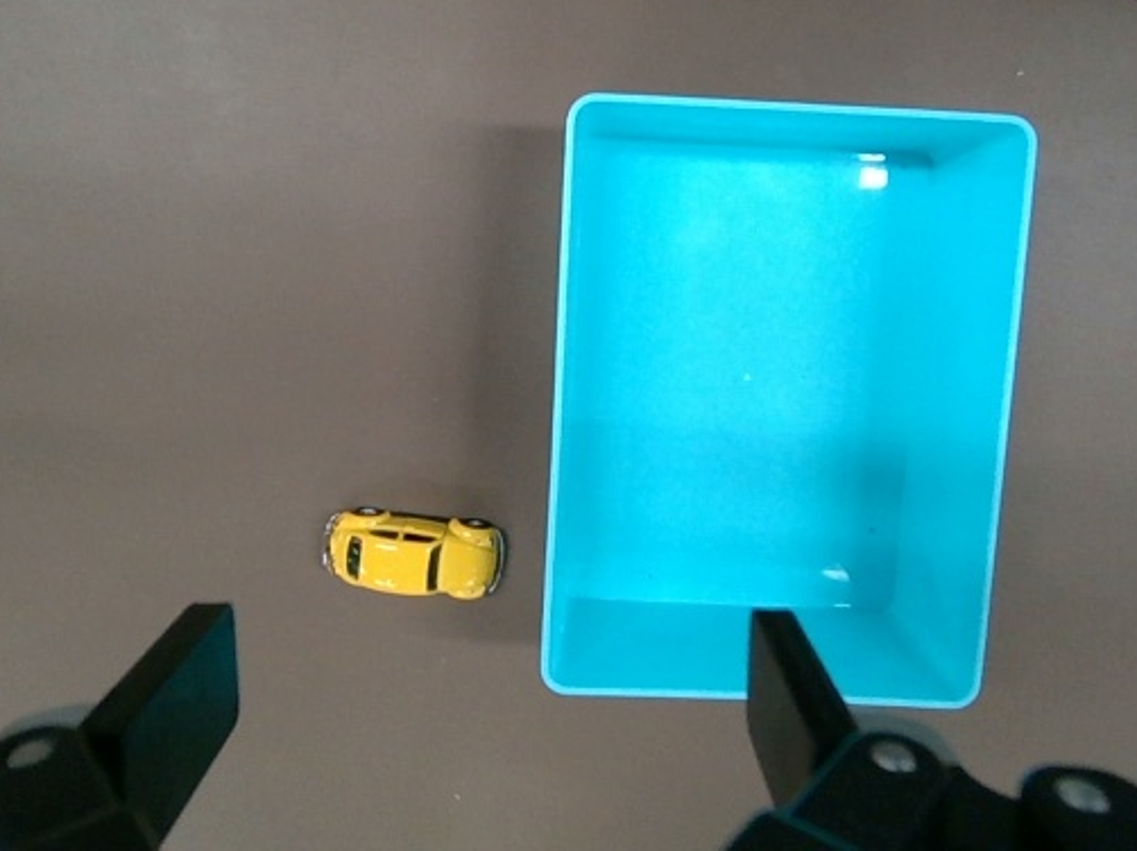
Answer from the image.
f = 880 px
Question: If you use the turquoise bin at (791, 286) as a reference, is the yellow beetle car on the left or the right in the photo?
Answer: left

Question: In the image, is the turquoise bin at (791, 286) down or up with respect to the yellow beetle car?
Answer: up

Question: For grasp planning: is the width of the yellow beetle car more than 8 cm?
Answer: no

